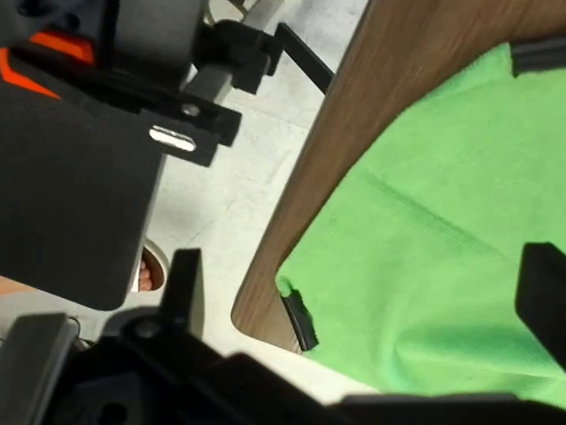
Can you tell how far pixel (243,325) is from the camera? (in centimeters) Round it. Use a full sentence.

Pixel (243,325) lies at roughly 40 cm from the camera.

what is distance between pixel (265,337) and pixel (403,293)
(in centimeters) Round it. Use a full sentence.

In the real scene, pixel (265,337) and pixel (403,293) are separated by 10 cm, point to point.

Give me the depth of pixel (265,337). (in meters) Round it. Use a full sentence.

Measured from the camera, pixel (265,337) is 0.40 m away.

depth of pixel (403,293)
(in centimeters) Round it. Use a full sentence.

Pixel (403,293) appears at a camera distance of 36 cm.

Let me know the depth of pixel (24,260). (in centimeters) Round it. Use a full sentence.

From the lens, pixel (24,260) is about 35 cm away.

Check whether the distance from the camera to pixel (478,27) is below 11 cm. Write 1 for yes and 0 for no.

0

